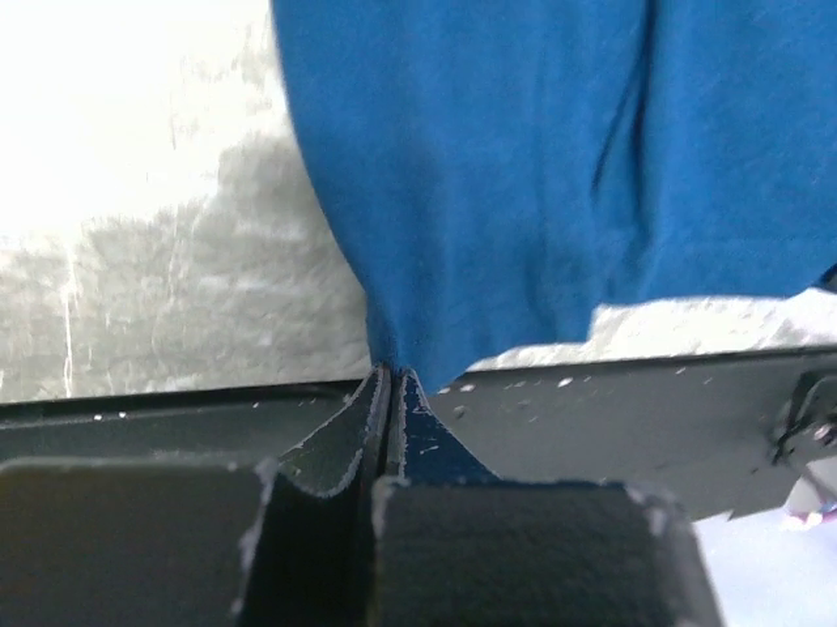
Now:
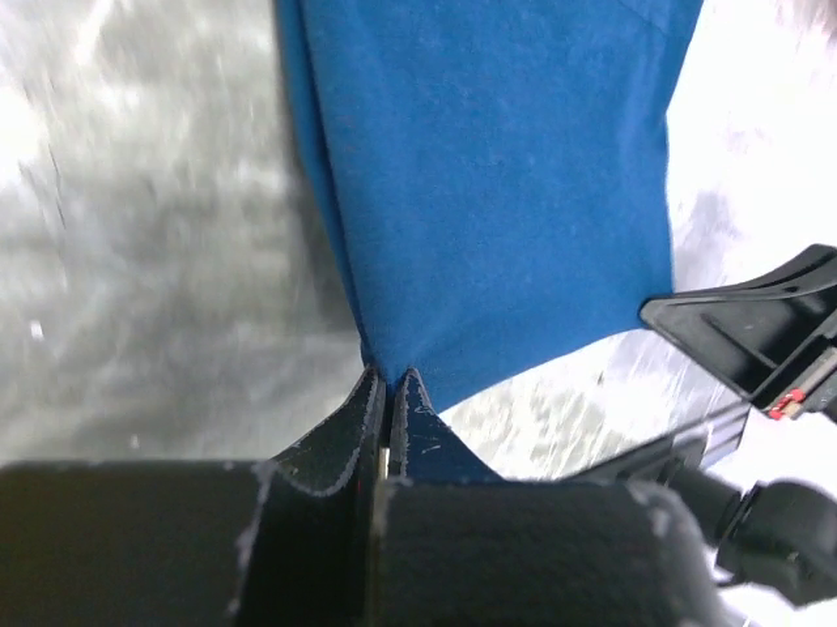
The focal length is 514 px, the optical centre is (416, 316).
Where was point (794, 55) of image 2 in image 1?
out of view
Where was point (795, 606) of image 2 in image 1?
out of view
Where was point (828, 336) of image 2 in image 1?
out of view
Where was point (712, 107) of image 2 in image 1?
out of view
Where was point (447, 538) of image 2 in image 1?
on the gripper
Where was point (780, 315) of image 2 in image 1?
out of view
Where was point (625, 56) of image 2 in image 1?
out of view
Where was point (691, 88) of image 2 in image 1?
out of view
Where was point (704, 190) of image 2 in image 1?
out of view
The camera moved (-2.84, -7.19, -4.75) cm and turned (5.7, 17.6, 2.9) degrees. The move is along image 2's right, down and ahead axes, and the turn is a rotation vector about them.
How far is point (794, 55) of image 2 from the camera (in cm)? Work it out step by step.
Same point in image 1: out of view, so can't triangulate
Estimated depth ~ 44.7 cm
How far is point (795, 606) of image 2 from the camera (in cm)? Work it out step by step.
Same point in image 1: out of view, so can't triangulate
Estimated depth ~ 39.0 cm
